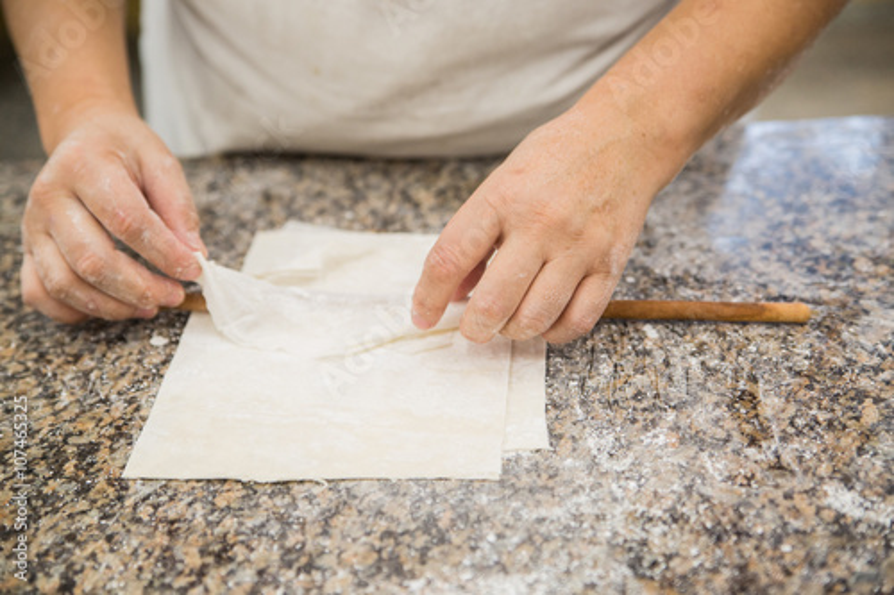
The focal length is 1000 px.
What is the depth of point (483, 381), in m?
0.516
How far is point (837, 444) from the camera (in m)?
0.477
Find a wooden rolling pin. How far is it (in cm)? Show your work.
Pixel: (655, 310)
Edges: (183, 304), (805, 315)
Apparent size = √((805 − 183)² + (315 − 304)²) = 622 px
Physical size ≈ 33.6 cm
Depth = focal length × physical size ÷ apparent size = 1000 × 33.6 ÷ 622 = 54.0 cm
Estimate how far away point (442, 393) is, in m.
0.510
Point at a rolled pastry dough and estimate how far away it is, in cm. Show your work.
Pixel: (335, 372)
Edges: (170, 368), (542, 379)
Apparent size = √((542 − 170)² + (379 − 368)²) = 372 px
Physical size ≈ 19.2 cm
Depth = focal length × physical size ÷ apparent size = 1000 × 19.2 ÷ 372 = 51.6 cm
